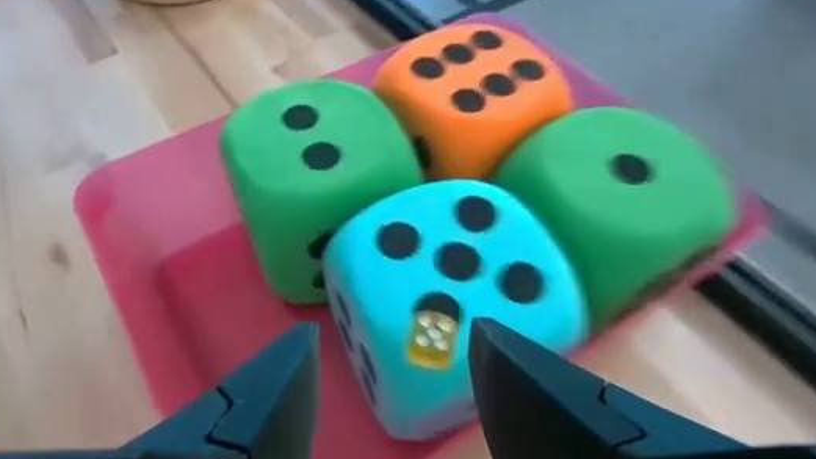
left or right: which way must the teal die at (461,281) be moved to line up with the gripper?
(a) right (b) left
b
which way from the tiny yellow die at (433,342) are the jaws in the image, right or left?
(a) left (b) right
a
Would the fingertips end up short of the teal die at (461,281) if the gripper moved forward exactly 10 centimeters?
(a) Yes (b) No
b
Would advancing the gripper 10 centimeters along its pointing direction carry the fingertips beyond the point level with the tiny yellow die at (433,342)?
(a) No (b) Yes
b
